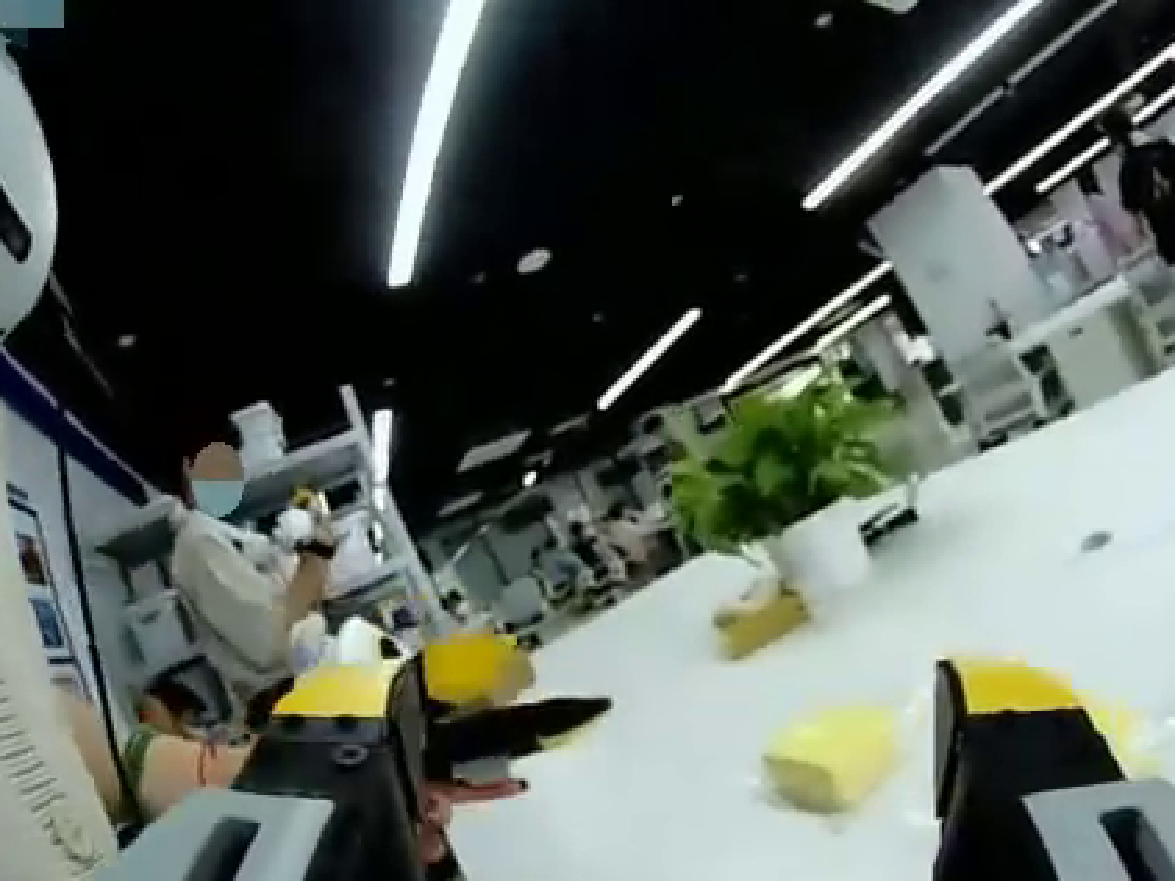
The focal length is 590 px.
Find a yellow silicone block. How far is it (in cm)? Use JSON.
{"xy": [829, 757], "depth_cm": 34.4}
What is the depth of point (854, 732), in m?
0.363
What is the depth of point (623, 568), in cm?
526.0
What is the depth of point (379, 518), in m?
2.310
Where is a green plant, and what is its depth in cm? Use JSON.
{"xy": [798, 451], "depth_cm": 83.9}
